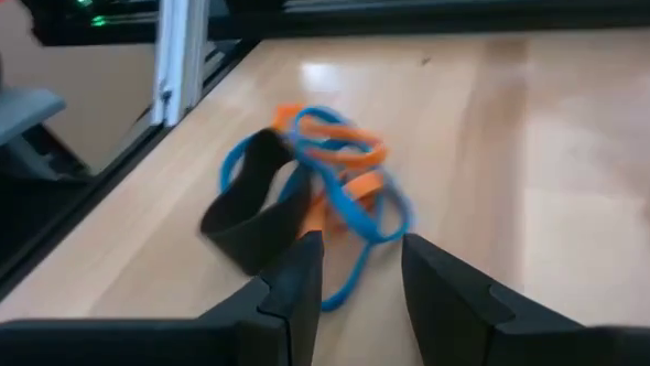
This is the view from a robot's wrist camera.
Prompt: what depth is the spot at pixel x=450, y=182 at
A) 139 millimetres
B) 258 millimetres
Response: A)

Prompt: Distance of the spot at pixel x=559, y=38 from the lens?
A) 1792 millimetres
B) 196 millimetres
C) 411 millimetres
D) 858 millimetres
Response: B)

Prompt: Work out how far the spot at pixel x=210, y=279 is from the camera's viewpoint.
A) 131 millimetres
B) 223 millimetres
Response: A)

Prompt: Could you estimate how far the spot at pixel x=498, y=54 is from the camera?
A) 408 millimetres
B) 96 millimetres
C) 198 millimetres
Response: C)

